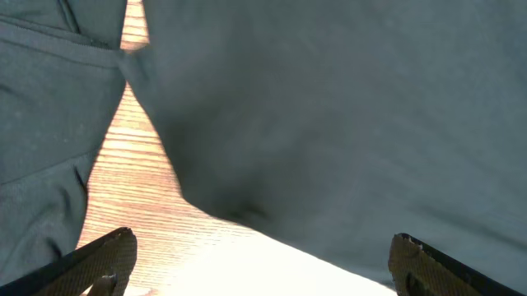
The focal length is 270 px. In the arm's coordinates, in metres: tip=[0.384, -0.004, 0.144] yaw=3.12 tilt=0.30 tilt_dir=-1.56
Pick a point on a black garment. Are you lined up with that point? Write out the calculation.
Black garment: at (335, 108)
Spot straight below the gripper: (264, 159)
Gap right in the image ~ 0.061 m
Gap up in the image ~ 0.047 m
Image right, in the arm's axes = (cos(yaw), sin(yaw)) = (cos(3.12), sin(3.12)) = (-1.000, 0.022)
Image up, in the arm's axes = (-sin(yaw), cos(yaw)) = (-0.022, -1.000)
Move = gap right * image right + gap up * image up = 0.061 * (-1.000, 0.022) + 0.047 * (-0.022, -1.000) = (-0.062, -0.046) m
New position = tip + move = (0.384, -0.004) + (-0.062, -0.046) = (0.322, -0.050) m
Distance to move = sqrt((-0.062)**2 + (-0.046)**2) = 0.077 m
Lined up (within 0.02 m)? 0.077 >= 0.02, so no
